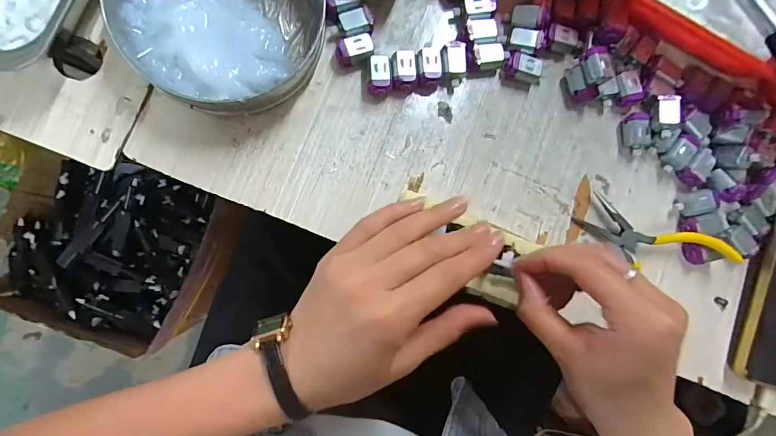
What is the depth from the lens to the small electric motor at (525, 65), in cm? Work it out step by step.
Edges: (504, 62), (541, 73)
Physical size across the line of sight ≈ 3.1 cm
Size in the image = √((541 − 504)² + (73 − 62)²) = 39 px
Focal length ≈ 410 px
Depth = focal length × physical size ÷ size in the image = 410 × 3.1 ÷ 39 = 32.6 cm
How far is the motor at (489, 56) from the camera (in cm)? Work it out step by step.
Edges: (472, 55), (505, 55)
Physical size across the line of sight ≈ 2.6 cm
Size in the image = 505 − 472 = 33 px
Depth = focal length × physical size ÷ size in the image = 410 × 2.6 ÷ 33 = 32.3 cm
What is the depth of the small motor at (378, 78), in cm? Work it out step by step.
Edges: (381, 55), (378, 97)
Physical size across the line of sight ≈ 3.2 cm
Size in the image = √((381 − 378)² + (97 − 55)²) = 42 px
Depth = focal length × physical size ÷ size in the image = 410 × 3.2 ÷ 42 = 31.2 cm
